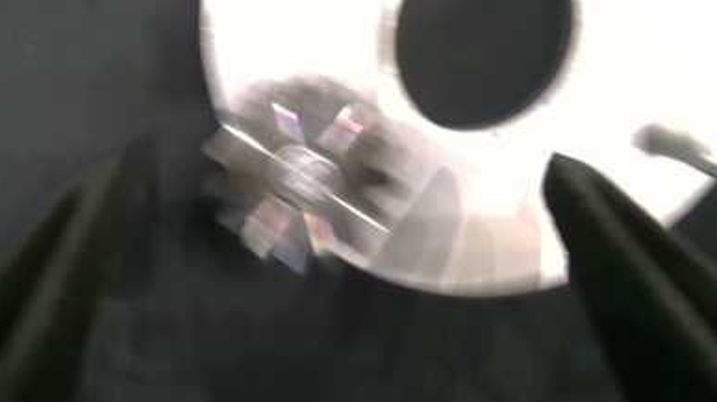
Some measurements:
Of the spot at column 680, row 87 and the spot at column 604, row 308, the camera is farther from the spot at column 680, row 87.
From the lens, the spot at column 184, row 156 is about 15.9 cm away.
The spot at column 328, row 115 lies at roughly 15.1 cm from the camera.
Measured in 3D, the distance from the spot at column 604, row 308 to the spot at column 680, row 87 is 7.8 cm.
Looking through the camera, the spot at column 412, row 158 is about 15.8 cm away.
